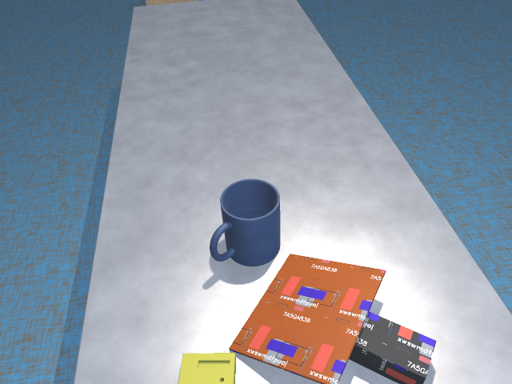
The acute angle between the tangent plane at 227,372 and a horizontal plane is 0°.
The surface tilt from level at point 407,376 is 90°.
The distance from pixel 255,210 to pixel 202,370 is 0.24 m.
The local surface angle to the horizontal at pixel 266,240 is 90°.
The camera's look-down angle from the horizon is 43°.
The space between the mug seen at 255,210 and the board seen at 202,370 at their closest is 0.12 m.
